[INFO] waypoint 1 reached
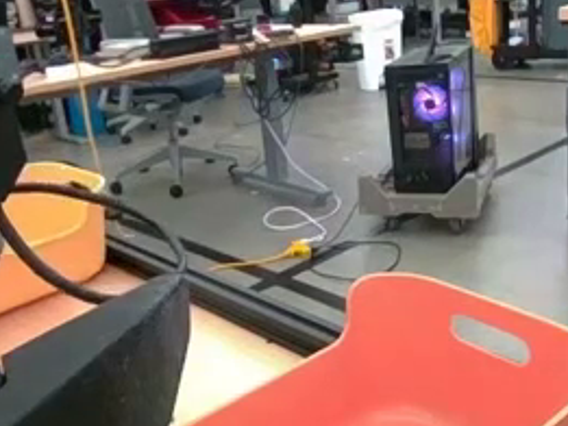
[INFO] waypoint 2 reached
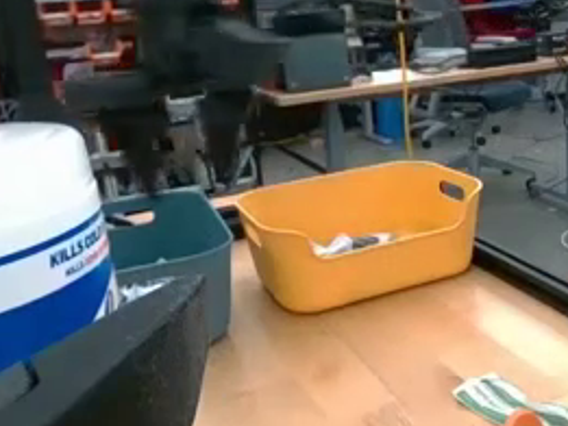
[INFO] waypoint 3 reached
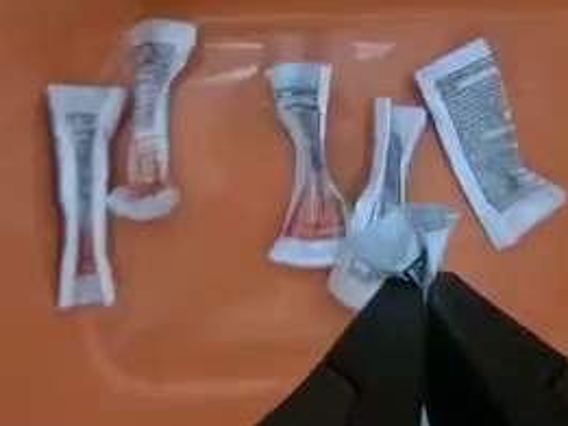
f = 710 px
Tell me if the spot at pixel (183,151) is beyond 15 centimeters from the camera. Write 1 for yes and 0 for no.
1
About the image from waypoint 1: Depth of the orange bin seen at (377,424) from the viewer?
37.7 centimeters.
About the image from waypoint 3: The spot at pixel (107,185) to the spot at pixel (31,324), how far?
4.3 centimeters.
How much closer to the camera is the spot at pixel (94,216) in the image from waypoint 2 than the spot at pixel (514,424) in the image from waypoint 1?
6.5 centimeters.
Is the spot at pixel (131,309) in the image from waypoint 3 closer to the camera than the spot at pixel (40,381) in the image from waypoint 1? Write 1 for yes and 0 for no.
0
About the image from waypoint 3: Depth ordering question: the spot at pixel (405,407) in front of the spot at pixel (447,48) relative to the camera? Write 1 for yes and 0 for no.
1
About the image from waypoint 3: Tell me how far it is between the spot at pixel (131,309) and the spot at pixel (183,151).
4.9 centimeters.
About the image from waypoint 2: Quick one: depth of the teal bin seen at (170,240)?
69.6 centimeters.
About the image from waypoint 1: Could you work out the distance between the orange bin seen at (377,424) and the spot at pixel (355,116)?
397.8 centimeters.
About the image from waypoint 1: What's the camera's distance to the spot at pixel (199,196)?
326.5 centimeters.
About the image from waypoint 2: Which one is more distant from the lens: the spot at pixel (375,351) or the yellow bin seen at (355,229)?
The yellow bin seen at (355,229).
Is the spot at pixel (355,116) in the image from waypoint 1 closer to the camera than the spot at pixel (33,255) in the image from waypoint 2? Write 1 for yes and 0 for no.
0
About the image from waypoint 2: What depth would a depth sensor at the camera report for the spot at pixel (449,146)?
376.2 centimeters.
